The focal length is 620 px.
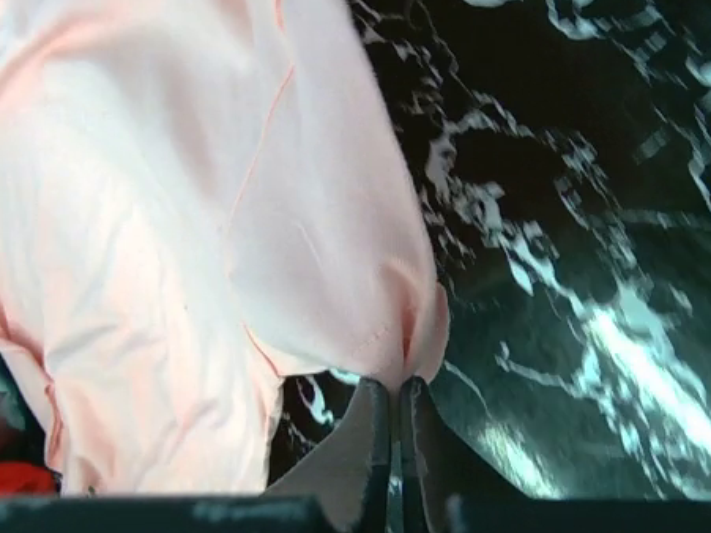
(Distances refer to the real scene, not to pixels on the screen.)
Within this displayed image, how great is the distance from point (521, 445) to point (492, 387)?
0.03m

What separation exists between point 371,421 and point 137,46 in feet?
1.13

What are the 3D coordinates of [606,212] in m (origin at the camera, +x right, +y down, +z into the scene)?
(0.105, -0.023, 0.253)

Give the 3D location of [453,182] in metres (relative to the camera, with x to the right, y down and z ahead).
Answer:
(0.047, -0.040, 0.296)

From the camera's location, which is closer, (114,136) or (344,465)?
(344,465)

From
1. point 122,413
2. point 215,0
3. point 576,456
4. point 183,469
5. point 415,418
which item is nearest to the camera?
point 415,418

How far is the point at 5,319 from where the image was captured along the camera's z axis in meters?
0.66

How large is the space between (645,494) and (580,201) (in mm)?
139

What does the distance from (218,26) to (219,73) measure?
0.02 m

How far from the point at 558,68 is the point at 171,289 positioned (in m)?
0.30

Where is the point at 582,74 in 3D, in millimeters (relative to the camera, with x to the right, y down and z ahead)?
(92, -77, 247)

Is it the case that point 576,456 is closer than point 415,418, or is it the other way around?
point 415,418

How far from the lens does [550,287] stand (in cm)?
27.7

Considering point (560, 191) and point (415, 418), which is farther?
point (560, 191)

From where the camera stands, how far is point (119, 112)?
16.22 inches

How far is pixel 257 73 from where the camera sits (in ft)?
1.08

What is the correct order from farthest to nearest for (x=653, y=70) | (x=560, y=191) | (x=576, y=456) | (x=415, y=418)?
(x=576, y=456) → (x=560, y=191) → (x=653, y=70) → (x=415, y=418)

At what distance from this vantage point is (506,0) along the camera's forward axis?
0.26m

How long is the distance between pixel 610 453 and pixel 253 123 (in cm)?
24.6

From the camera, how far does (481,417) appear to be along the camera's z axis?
0.32 m

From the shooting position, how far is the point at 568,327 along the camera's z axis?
0.903 ft

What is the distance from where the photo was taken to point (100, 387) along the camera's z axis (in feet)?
1.77

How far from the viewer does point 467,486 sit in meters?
0.08
